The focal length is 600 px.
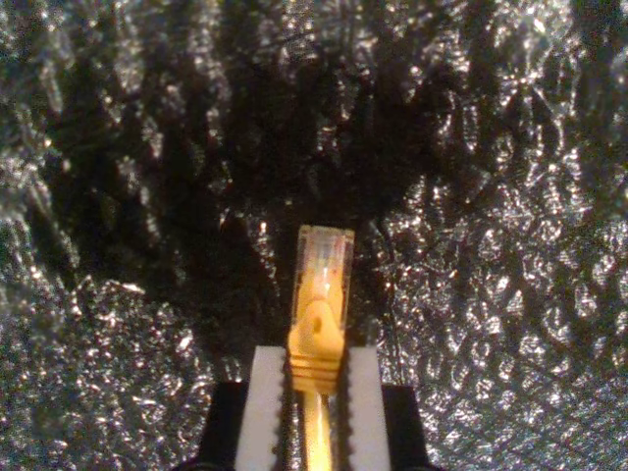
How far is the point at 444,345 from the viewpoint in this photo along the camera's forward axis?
0.148 metres

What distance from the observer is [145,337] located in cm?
13.1

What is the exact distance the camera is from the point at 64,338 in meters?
0.127

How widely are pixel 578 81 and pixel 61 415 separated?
13.2 centimetres

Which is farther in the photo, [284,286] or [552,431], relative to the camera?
[552,431]

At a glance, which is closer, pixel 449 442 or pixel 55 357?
pixel 55 357

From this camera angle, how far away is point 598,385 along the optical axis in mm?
164

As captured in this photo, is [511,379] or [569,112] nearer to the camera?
[569,112]

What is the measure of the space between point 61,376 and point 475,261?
95 mm

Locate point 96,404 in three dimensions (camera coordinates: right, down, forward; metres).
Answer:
(-0.051, 0.039, 0.138)

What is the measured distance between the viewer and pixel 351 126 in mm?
114

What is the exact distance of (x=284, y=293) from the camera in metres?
0.131

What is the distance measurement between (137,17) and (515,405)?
0.437 ft

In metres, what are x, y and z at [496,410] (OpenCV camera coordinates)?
(0.047, 0.048, 0.163)

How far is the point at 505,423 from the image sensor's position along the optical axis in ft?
0.545

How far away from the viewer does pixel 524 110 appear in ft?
0.387

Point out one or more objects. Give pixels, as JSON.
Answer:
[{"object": "thin orange-yellow network cable", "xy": [319, 324]}]
